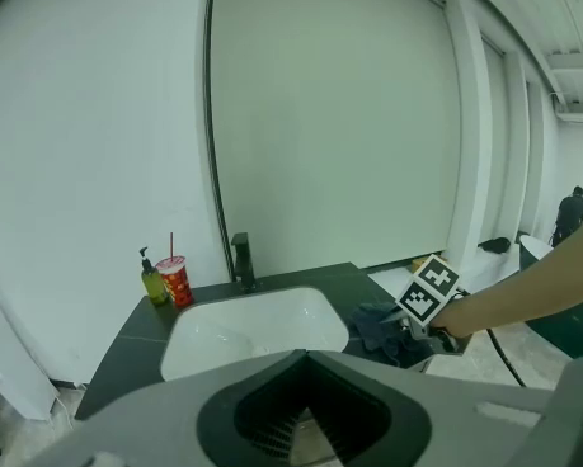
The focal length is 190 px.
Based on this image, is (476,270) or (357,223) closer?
(357,223)

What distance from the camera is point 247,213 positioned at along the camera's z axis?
0.865 m

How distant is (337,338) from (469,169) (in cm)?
142.2

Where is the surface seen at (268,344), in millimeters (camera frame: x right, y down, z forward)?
(-72, 329, 510)

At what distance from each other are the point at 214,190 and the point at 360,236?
0.775 m

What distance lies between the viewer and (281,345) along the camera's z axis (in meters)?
0.499

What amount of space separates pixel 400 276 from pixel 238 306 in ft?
3.657

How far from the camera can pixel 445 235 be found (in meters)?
1.186

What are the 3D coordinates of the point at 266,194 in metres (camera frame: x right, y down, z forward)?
(-0.114, -0.176, 0.863)

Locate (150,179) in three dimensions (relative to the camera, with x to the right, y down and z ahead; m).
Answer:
(-0.492, -0.201, 0.593)

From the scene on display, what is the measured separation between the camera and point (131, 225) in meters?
0.608

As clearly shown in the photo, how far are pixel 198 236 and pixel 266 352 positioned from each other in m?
0.471

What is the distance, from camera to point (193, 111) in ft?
1.873

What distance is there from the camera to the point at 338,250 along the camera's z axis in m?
1.027

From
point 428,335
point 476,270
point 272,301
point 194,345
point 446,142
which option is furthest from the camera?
point 476,270

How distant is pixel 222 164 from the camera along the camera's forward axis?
2.581 ft

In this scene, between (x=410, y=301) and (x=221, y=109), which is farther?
(x=221, y=109)

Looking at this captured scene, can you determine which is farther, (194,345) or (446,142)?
(446,142)

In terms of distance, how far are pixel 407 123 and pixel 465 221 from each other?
31.34 inches

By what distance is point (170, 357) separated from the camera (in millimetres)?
353

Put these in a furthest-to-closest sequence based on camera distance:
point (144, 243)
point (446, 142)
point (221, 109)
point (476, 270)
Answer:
point (476, 270) > point (446, 142) > point (221, 109) > point (144, 243)

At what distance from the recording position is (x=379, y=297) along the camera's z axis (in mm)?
516

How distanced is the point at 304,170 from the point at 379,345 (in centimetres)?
75.9
